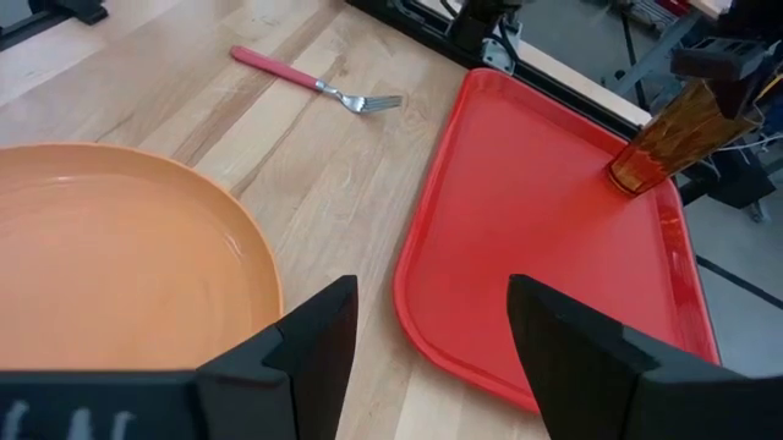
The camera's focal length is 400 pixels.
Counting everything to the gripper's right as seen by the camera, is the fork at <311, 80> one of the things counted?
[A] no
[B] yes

[A] no

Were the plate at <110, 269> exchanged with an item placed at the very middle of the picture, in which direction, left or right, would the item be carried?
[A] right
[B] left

[B] left

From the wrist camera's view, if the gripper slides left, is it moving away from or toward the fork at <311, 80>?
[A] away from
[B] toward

[B] toward

